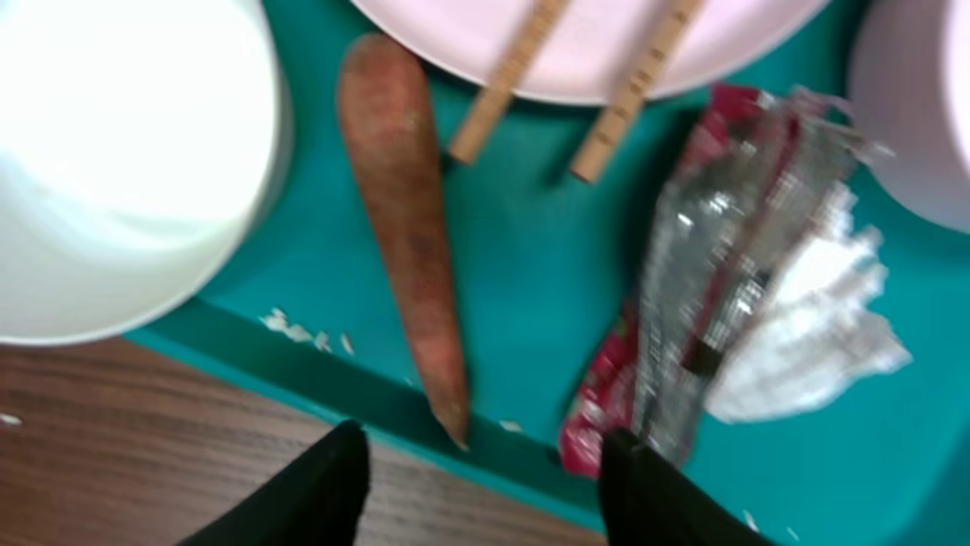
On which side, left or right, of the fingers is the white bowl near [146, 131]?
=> left
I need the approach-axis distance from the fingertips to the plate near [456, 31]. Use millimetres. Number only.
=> 101
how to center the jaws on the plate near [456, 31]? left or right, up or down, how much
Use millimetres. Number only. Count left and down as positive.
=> +9, -73
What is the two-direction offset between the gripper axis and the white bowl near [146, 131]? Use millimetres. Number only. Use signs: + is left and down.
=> +108, -45
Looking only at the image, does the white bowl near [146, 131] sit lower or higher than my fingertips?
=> higher
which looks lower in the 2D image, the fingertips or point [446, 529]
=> point [446, 529]
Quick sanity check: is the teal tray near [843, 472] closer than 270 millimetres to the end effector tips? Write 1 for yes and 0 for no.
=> 1
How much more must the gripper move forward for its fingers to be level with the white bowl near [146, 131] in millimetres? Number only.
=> 88
